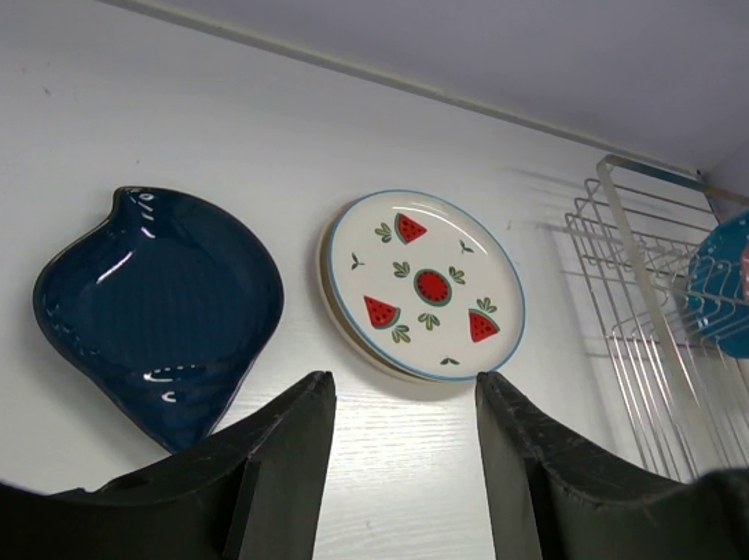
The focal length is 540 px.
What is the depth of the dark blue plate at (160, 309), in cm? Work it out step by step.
Real span: about 15.6 cm
Edge pixels: (96, 382), (243, 226)
Apparent span = sqrt((243 - 96)^2 + (382 - 226)^2) = 214 px
Distance = focal length * real span / apparent span = 540 * 15.6 / 214 = 39.4 cm
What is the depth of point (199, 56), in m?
0.54
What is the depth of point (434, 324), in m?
0.49
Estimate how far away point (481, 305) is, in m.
0.53
